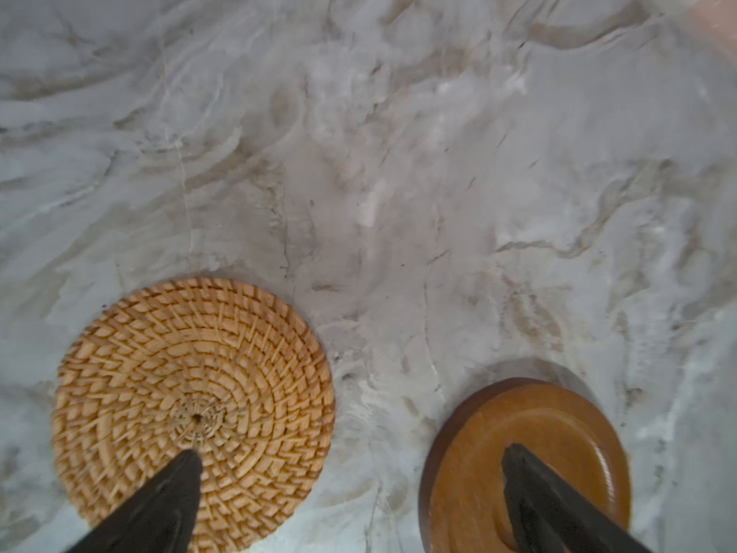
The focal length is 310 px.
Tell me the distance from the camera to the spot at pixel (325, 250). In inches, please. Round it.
6
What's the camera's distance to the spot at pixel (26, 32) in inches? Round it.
5
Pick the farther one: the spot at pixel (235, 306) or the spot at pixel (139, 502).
spot at pixel (235, 306)
